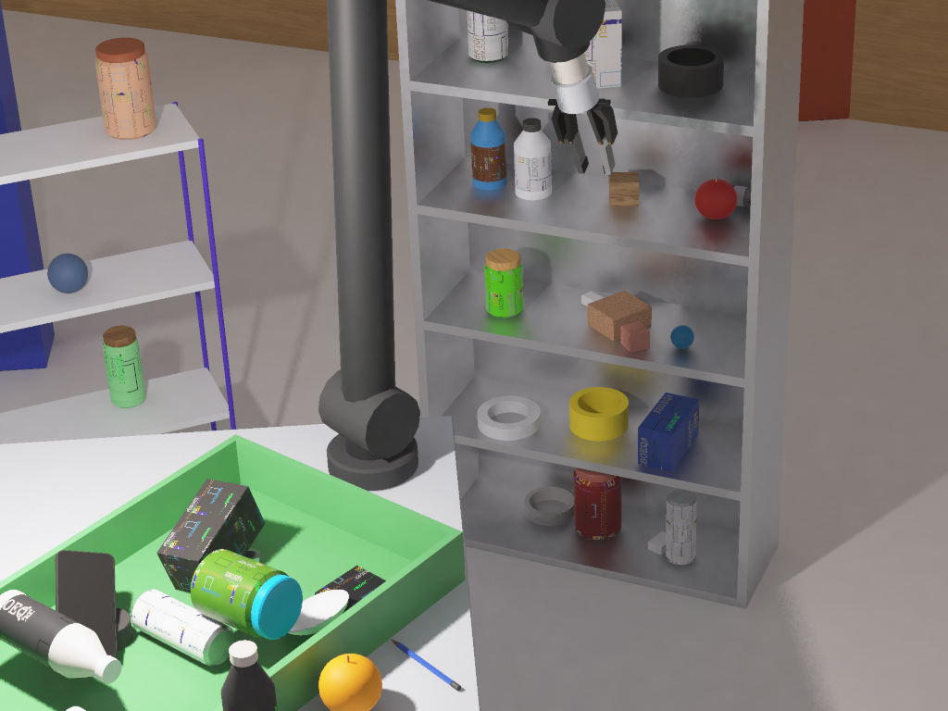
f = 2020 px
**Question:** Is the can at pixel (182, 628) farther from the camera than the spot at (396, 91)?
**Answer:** nope

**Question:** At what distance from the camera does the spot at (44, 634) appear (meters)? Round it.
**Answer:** 2.4 m

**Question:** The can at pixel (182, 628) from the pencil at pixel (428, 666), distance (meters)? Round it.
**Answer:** 0.3 m

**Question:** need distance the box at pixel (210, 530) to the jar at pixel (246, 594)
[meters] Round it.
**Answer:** 0.2 m

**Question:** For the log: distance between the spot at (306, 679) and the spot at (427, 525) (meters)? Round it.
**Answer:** 0.3 m

